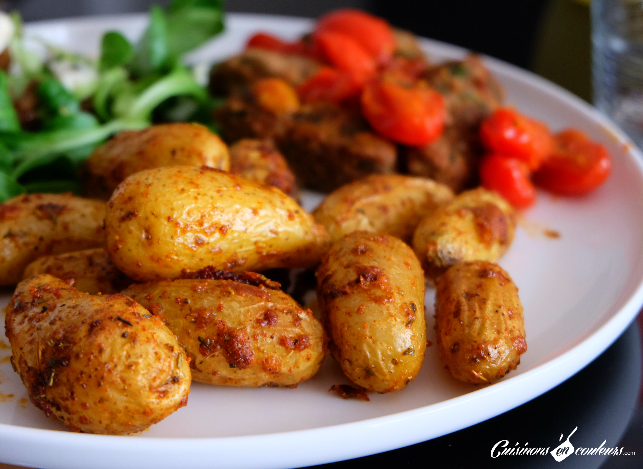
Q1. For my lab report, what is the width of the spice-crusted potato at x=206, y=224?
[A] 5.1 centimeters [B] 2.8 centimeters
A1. [B] 2.8 centimeters

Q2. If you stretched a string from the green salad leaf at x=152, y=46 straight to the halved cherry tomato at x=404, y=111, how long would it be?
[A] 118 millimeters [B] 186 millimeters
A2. [A] 118 millimeters

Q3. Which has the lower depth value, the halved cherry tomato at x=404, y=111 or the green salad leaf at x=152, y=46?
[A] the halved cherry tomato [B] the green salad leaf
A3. [A] the halved cherry tomato

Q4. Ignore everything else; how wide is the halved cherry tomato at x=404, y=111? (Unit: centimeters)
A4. 2.2 centimeters

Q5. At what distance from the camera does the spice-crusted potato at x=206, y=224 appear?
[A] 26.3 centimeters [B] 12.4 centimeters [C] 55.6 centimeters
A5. [A] 26.3 centimeters

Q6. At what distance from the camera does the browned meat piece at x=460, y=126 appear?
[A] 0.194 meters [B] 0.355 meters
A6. [B] 0.355 meters

